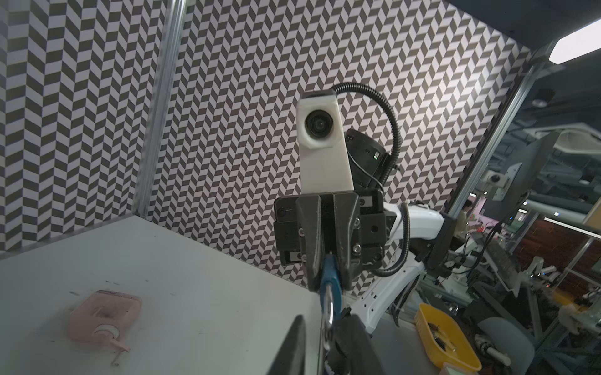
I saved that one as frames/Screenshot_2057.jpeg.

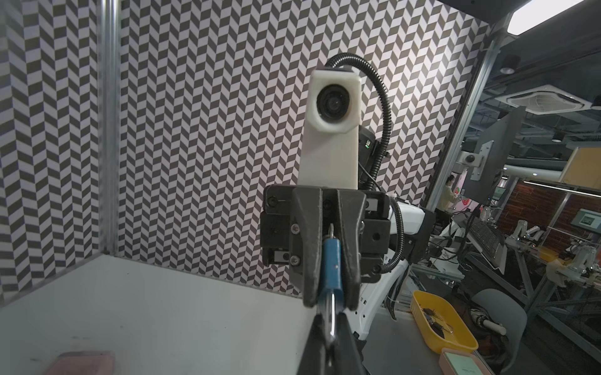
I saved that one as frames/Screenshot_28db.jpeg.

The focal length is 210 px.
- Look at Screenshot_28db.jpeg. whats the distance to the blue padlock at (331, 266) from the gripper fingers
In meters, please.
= 0.026
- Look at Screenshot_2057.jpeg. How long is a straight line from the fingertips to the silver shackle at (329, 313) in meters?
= 0.006
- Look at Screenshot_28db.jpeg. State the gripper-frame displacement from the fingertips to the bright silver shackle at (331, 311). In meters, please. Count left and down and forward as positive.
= -0.003, -0.016, -0.005
